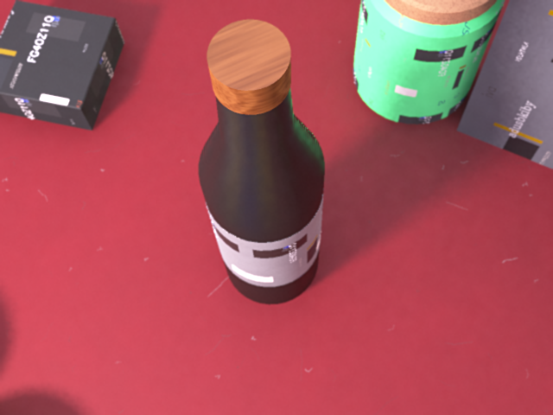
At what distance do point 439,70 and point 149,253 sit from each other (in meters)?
0.215

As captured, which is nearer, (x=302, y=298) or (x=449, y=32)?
(x=449, y=32)

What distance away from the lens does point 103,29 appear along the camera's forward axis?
514 millimetres

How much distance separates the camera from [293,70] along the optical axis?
53.3 cm

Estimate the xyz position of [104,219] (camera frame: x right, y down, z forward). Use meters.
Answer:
(-0.114, 0.008, 0.494)

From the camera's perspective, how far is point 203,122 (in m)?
0.519

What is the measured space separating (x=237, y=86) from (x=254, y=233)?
0.341 feet

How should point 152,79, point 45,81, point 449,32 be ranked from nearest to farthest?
point 449,32 → point 45,81 → point 152,79

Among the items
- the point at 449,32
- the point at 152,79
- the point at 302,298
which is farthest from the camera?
the point at 152,79

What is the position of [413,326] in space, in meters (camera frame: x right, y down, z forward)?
(0.085, 0.073, 0.460)

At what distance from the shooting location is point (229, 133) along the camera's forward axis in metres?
0.297

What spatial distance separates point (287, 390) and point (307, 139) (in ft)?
0.600

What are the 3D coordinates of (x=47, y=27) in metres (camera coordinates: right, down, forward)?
(-0.159, -0.125, 0.516)

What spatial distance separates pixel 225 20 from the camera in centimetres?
55.1

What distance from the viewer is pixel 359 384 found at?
0.448m

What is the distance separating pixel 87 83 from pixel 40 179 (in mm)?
73

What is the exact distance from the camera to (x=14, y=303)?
473 millimetres

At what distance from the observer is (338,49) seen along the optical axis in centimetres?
53.8

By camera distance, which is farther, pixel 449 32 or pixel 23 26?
pixel 23 26

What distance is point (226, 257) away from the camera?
0.415m

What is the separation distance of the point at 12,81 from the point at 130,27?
0.099 meters

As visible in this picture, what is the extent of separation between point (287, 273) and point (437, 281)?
11.1cm

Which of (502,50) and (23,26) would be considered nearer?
(502,50)
